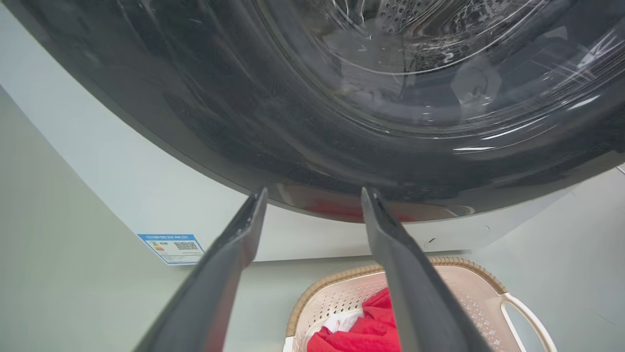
The camera sees point x=269, y=333 at a depth of 38 centimetres.
The camera sees point x=576, y=158 at a depth of 21 centimetres.
The distance from point x=380, y=96 to point x=265, y=152 is 11 centimetres.
The segment joining point x=576, y=158 and point x=269, y=249 has a length of 38 centimetres.
Ranking point x=269, y=249 and point x=380, y=96 by depth, the farther comes out as point x=269, y=249.
